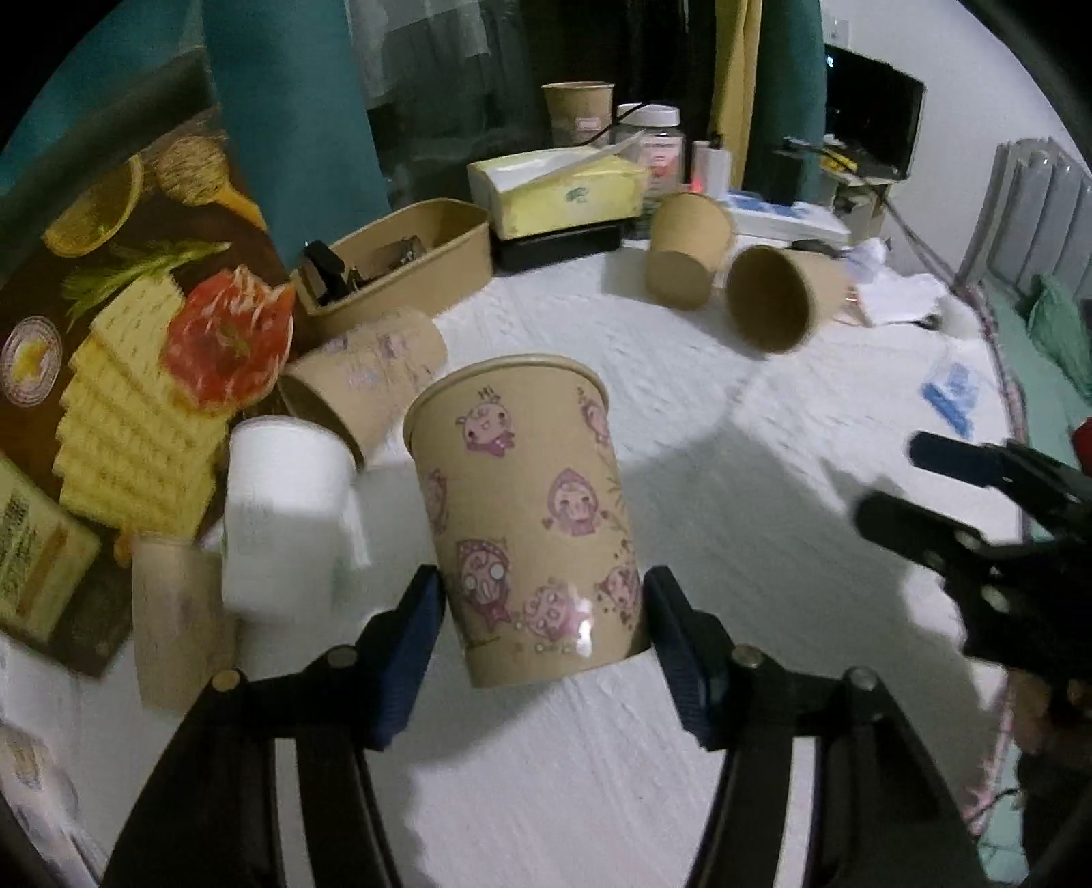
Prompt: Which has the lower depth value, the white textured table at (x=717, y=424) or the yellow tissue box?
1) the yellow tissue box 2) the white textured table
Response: 2

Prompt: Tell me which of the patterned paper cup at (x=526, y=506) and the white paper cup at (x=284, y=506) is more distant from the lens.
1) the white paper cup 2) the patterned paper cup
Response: 1

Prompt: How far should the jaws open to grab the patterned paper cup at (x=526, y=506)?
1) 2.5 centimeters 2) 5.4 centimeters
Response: 2

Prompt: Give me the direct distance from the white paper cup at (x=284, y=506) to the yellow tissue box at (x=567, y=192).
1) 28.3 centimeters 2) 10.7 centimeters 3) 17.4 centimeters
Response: 1

